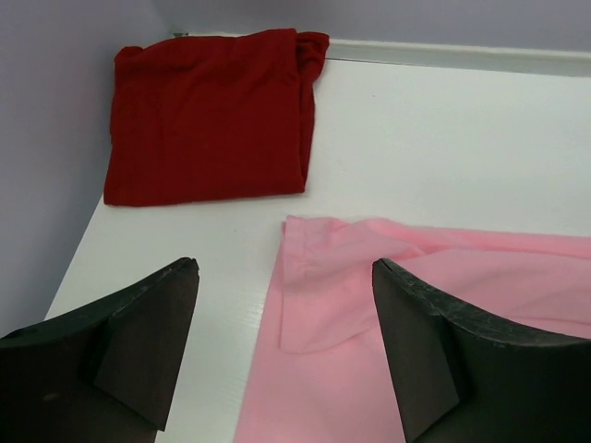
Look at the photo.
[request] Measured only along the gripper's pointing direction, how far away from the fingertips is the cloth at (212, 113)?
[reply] 11.1 in
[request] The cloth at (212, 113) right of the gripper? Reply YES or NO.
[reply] NO
